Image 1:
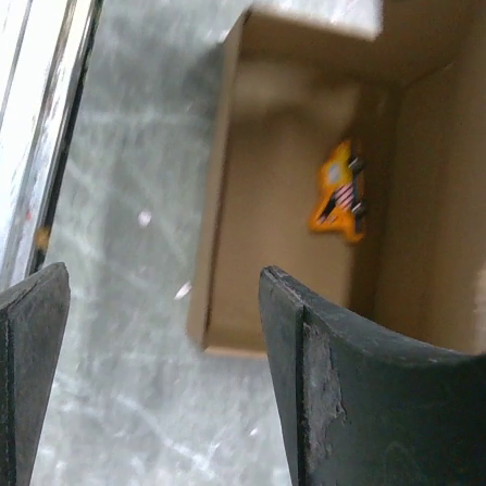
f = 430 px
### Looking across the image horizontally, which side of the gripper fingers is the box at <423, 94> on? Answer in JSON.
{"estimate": "right"}

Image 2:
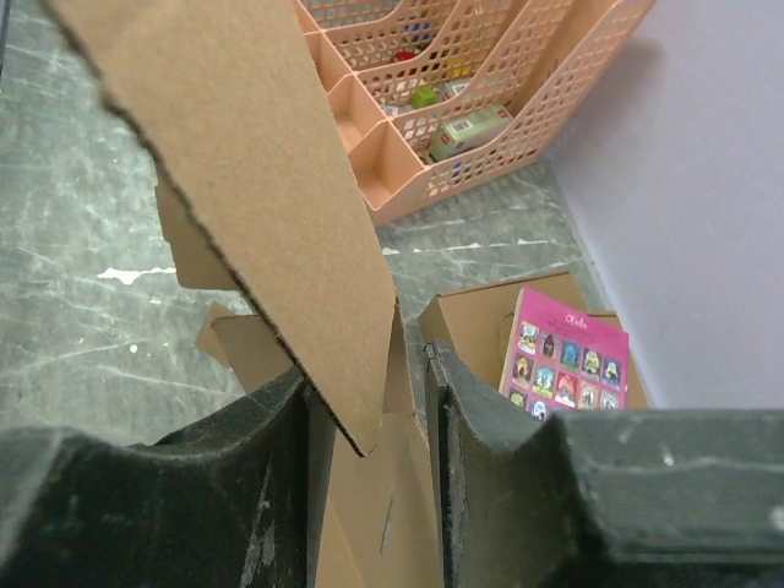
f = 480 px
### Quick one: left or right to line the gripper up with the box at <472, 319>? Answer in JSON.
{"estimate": "right"}

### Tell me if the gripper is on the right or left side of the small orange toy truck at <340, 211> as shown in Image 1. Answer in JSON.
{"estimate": "left"}

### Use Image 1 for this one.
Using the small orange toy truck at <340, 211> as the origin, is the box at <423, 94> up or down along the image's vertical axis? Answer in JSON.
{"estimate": "up"}

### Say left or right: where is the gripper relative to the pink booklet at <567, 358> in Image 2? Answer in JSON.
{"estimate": "left"}

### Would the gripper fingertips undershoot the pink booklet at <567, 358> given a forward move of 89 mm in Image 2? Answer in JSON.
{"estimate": true}

